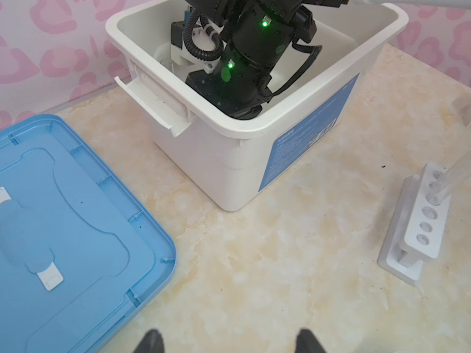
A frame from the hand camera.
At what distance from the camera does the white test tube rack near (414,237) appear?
About 13.5 inches.
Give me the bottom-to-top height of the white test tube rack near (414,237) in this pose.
About 2.0 inches.
